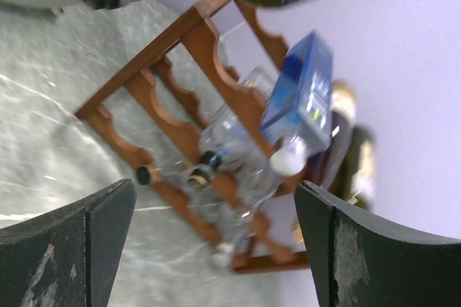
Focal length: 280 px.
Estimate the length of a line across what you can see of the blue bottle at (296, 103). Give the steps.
Physical size ≈ 7.6 cm
Edges: (268, 103), (329, 104)
Apparent size = √((329 - 268)² + (104 - 103)²) = 61 px
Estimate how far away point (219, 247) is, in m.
0.495
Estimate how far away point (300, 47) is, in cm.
44.9
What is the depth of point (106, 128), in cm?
42.4
